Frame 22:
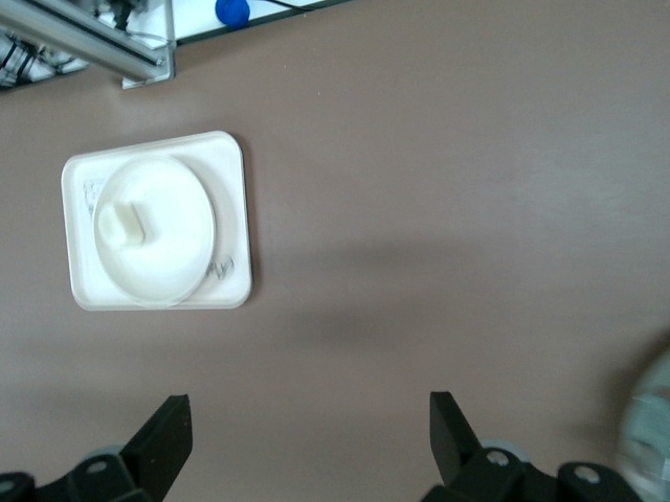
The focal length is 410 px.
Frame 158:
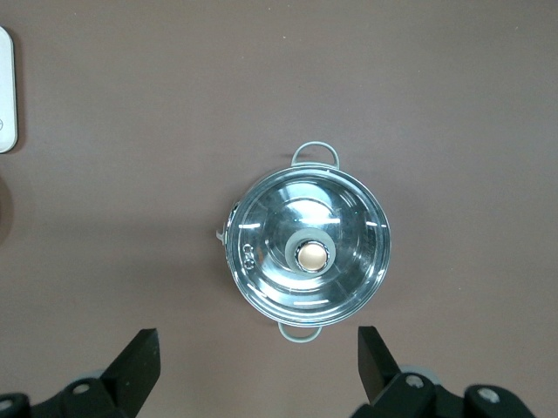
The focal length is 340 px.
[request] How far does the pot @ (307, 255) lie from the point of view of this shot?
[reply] It's roughly 44.8 centimeters from the lens.
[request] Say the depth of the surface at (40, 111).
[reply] The depth is 59.4 centimeters.
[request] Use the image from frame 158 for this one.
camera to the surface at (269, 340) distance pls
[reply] Approximately 64.0 centimeters.
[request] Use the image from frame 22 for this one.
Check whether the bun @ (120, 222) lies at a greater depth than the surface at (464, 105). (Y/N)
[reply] Y
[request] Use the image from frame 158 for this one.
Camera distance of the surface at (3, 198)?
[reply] Roughly 60.7 centimeters.
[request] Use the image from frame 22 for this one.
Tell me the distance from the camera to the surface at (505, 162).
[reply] 40.4 centimeters, roughly.
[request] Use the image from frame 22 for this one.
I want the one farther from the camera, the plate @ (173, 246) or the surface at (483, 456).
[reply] The farther one is the plate @ (173, 246).
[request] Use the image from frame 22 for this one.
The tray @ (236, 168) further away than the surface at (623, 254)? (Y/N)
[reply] Y
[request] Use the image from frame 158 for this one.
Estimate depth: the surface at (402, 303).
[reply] I'd say 63.7 centimeters.
